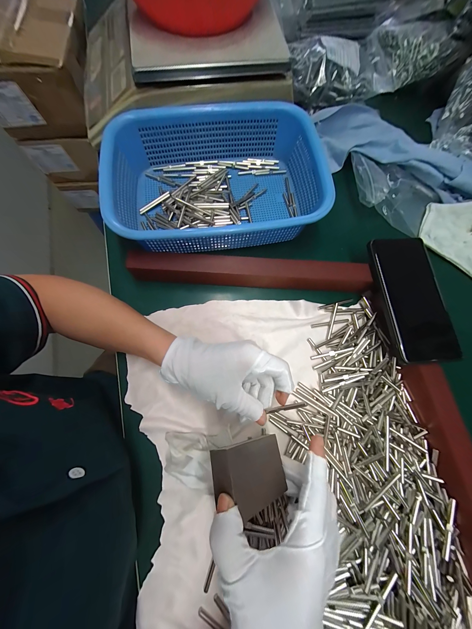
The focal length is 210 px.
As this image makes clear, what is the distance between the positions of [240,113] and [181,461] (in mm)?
459

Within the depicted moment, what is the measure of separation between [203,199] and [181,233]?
12.5 cm

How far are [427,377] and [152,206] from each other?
437 millimetres

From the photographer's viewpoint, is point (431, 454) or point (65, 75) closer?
point (431, 454)

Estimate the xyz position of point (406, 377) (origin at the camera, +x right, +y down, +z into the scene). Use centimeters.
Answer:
(21.5, 7.9, 26.1)

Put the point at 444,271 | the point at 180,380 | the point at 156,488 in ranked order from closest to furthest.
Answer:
1. the point at 180,380
2. the point at 156,488
3. the point at 444,271

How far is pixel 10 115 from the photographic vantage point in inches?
16.45

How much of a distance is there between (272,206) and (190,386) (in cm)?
29.7

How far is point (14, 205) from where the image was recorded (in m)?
0.622

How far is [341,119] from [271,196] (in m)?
0.189

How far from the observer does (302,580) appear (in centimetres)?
13.3

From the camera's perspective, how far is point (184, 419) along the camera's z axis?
24.9cm

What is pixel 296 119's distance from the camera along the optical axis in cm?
29.6

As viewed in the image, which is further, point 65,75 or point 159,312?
point 65,75

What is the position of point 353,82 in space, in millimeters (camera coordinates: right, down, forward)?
(187, -369, 330)

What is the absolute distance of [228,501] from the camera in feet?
0.512

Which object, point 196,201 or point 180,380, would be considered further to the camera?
point 196,201

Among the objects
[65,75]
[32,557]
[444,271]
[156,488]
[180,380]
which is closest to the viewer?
[32,557]

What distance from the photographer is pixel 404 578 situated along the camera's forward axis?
0.200 metres

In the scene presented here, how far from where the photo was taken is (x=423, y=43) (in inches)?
14.58

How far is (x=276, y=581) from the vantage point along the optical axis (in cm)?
13.3

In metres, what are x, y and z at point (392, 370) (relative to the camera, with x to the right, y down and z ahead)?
(0.197, 0.071, 0.262)

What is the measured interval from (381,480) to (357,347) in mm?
143
